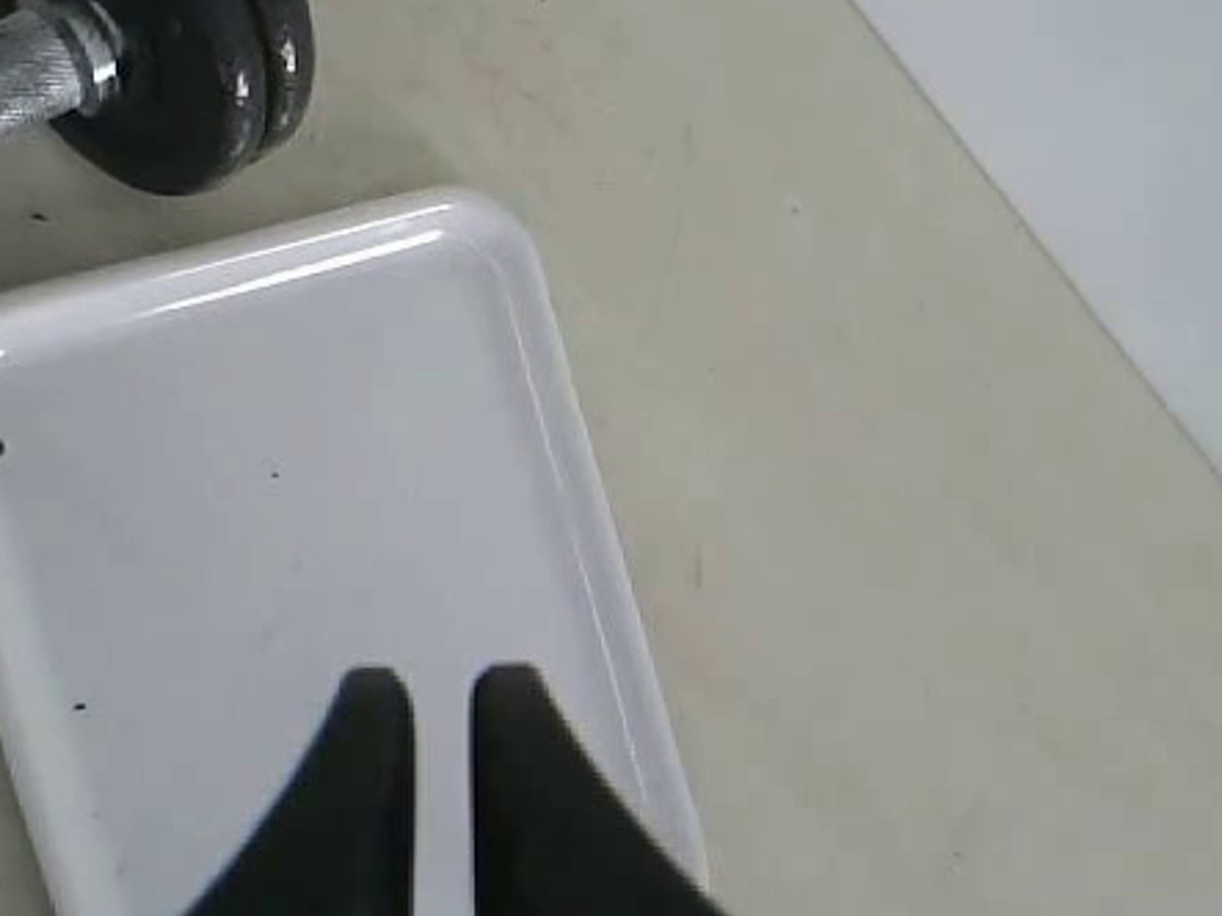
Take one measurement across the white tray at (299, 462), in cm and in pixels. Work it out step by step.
Actual size: about 19.6 cm
Opposite edges: (11, 766), (629, 590)
Apparent size = sqrt((629 - 11)^2 + (766 - 590)^2) = 643 px
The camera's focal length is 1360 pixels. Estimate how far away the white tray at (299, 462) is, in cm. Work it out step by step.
Depth = focal length * actual size / apparent size = 1360 * 19.6 / 643 = 41.5 cm
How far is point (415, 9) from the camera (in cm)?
43.2
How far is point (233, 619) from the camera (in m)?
0.383
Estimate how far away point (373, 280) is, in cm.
41.3
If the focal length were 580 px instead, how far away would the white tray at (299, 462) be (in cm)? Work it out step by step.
Depth = focal length * actual size / apparent size = 580 * 19.6 / 643 = 17.7 cm
